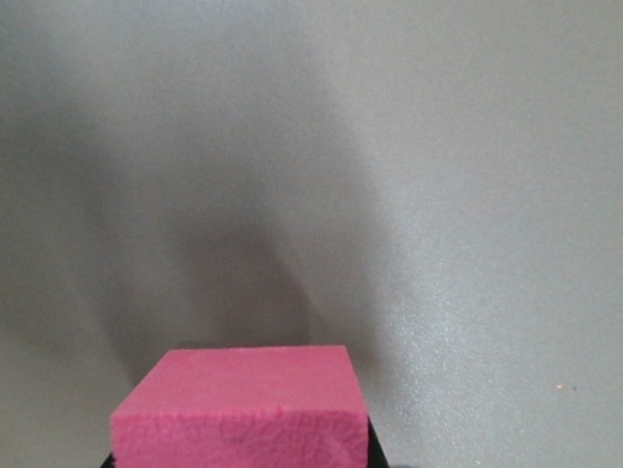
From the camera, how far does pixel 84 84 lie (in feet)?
0.637

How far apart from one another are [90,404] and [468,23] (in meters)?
0.204

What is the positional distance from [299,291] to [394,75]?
0.088m

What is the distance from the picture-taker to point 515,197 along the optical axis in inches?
7.54

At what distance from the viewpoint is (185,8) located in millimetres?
194

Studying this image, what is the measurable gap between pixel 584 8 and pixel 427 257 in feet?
0.355

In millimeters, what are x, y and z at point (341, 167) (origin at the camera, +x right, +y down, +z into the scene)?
(11, -25, 192)

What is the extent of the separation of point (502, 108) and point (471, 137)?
1.6cm

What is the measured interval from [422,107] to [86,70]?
5.10 inches

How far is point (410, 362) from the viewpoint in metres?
0.190

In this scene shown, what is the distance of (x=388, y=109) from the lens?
19.3cm

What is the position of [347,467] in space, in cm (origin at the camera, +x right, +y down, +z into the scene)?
(0.8, 5.3, 11.5)

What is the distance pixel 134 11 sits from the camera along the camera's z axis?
0.638ft

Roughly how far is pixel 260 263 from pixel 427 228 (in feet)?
0.209

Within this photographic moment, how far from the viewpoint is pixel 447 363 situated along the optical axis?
0.190m

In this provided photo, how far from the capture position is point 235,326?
0.627 ft

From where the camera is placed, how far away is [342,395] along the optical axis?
0.125 metres

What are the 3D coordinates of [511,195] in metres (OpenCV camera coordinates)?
(0.074, -0.014, 0.192)
